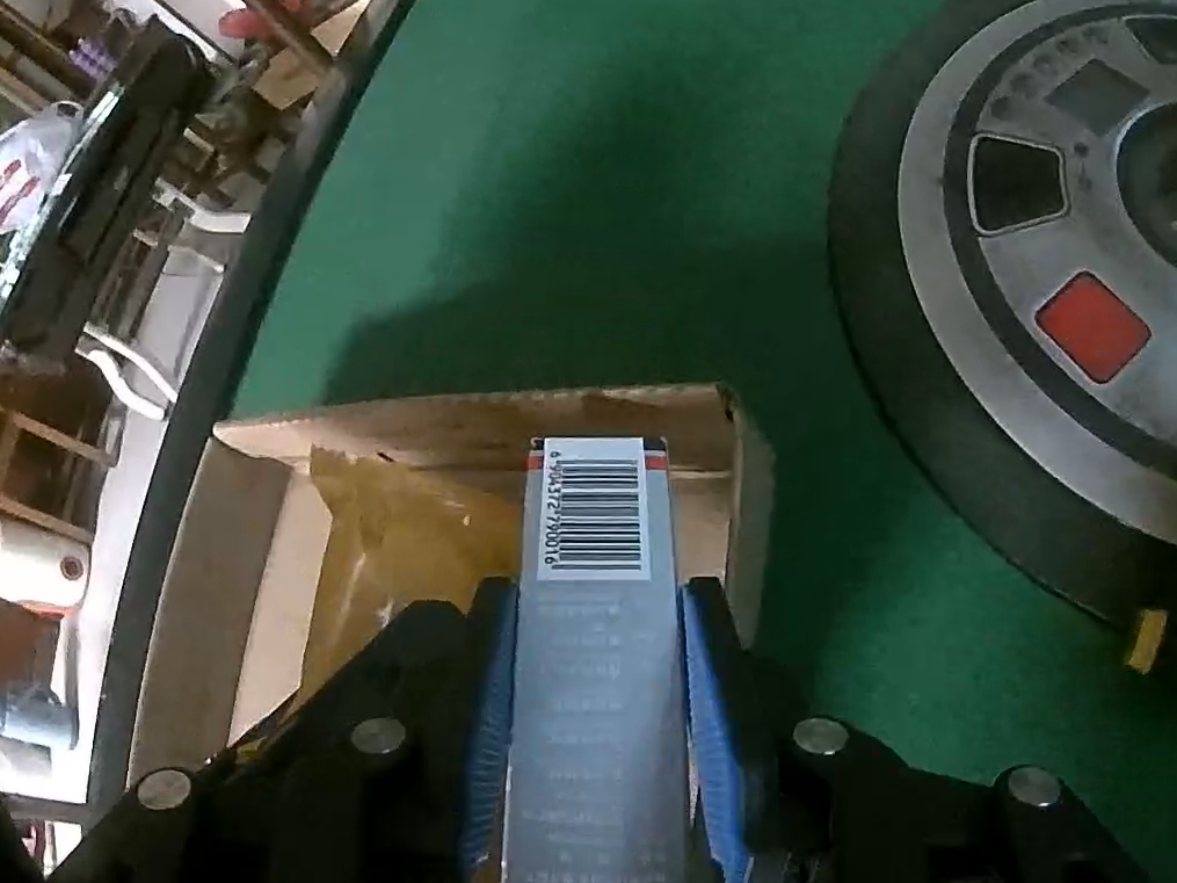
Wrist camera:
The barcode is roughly 1.8 centimetres across.
